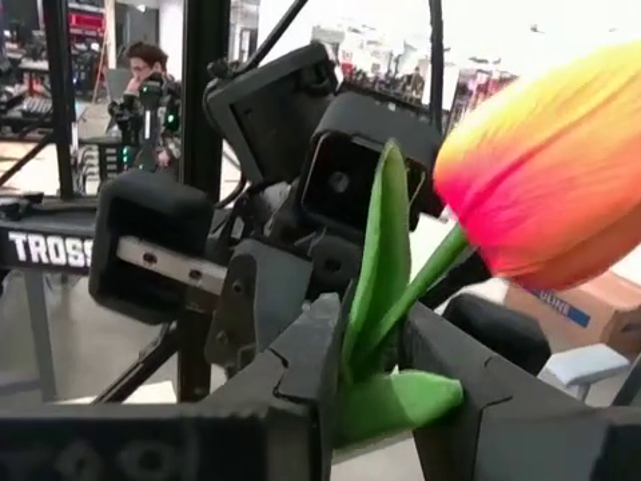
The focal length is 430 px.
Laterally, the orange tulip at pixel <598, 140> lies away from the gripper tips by 0.035 meters right.
